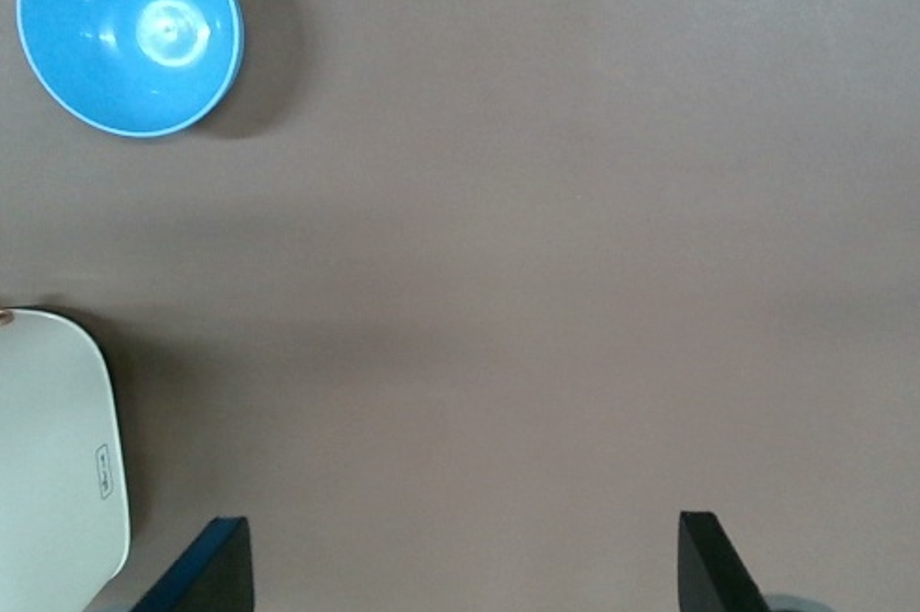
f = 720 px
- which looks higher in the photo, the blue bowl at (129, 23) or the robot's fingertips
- The blue bowl at (129, 23).
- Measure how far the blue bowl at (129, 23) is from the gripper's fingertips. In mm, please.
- 450 millimeters.
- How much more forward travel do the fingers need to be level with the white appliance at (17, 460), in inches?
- 10.6 inches.
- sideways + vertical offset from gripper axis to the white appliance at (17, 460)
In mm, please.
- Left by 296 millimeters / down by 88 millimeters.
